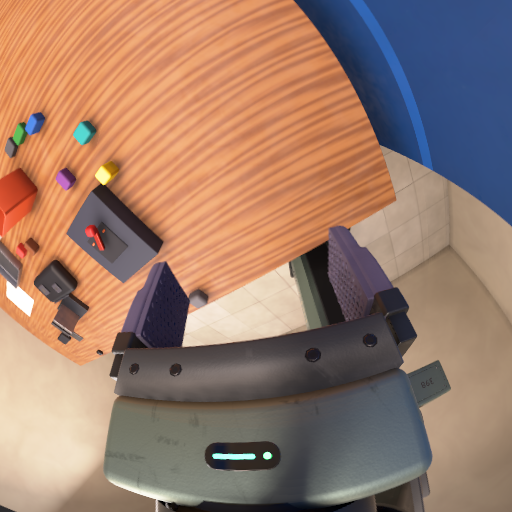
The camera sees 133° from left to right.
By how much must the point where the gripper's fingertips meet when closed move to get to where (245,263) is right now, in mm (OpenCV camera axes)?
(-22, 10, 402)

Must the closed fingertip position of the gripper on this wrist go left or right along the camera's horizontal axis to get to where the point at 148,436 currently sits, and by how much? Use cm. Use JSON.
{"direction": "left", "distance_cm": 2.8}

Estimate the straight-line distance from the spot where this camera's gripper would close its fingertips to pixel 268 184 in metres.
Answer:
0.32

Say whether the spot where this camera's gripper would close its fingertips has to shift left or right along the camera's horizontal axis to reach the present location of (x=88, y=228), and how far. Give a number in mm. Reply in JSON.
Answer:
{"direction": "left", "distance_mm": 325}

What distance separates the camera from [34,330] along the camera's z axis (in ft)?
2.59

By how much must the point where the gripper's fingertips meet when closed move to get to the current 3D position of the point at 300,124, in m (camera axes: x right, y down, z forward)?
(0.082, -0.242, 0.207)

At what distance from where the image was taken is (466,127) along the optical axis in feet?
0.59

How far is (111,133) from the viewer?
0.31 meters

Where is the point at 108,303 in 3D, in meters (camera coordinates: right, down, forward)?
(-0.498, 0.160, 0.614)

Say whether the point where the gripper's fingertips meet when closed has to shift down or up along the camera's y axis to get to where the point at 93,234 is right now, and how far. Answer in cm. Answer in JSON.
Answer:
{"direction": "up", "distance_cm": 5.0}

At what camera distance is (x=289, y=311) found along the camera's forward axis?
6.387ft

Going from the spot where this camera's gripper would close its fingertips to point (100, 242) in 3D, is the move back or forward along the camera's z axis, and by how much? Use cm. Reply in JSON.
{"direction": "forward", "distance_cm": 24.8}

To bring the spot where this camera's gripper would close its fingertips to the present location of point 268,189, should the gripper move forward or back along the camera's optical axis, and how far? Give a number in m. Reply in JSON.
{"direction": "forward", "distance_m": 0.287}

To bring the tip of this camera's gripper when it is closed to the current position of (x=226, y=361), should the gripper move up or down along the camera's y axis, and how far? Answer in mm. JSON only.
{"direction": "down", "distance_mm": 24}

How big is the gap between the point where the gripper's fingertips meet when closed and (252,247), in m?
0.37

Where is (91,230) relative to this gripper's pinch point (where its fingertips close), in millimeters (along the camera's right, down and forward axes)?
(-318, -58, 213)

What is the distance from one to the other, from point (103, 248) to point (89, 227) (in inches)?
2.42

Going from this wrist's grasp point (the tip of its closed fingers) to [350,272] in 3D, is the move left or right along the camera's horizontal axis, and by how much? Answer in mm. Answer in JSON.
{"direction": "right", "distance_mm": 45}
